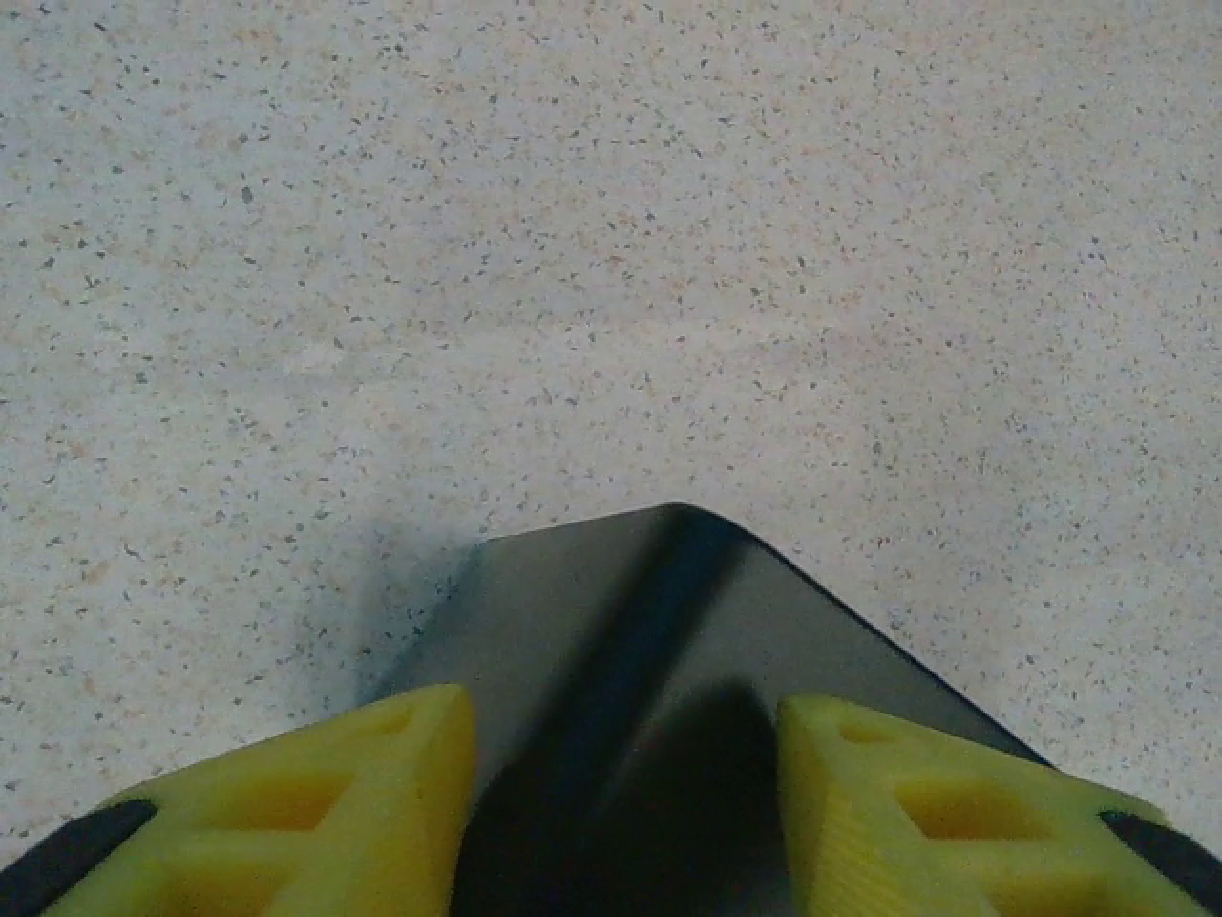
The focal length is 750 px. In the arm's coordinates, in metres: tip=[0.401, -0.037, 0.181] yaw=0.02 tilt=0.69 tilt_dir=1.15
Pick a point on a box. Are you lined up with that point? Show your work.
Box: at (631, 612)
Where the gripper would land if it went straight down: (620, 730)
Offset right in the image ≈ 0.004 m
Offset up in the image ≈ 0.014 m
Image right, in the arm's axes = (cos(yaw), sin(yaw)) = (cos(0.02), sin(0.02)) = (1.000, 0.020)
Image up, in the arm's axes = (-sin(yaw), cos(yaw)) = (-0.020, 1.000)
Move = offset right × image right + offset up × image up = 0.004 × (1.000, 0.020) + 0.014 × (-0.020, 1.000) = (0.004, 0.014) m
New position = tip + move = (0.401, -0.037) + (0.004, 0.014) = (0.405, -0.023) m
Distance to move = √(0.004² + 0.014²) = 0.015 m
Lined up (within 0.02 m)? 0.015 < 0.02, so yes
